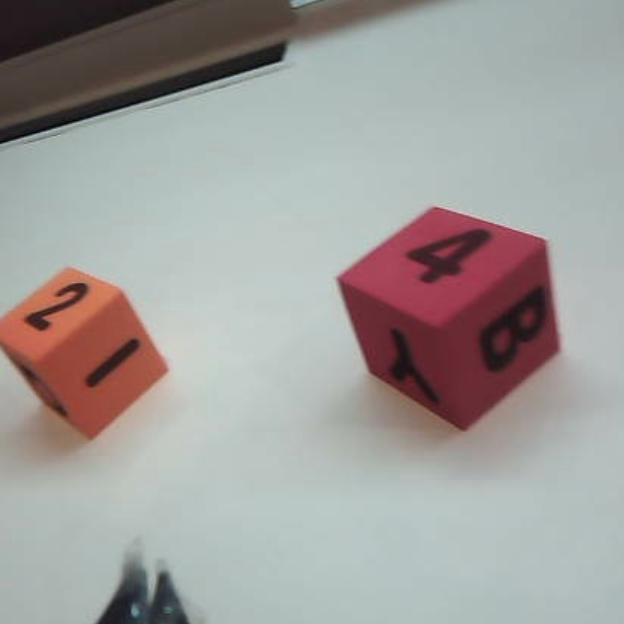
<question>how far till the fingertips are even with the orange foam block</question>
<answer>Still 0.18 metres.</answer>
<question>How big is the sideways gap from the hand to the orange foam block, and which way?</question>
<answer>Roughly 0.05 metres left.</answer>
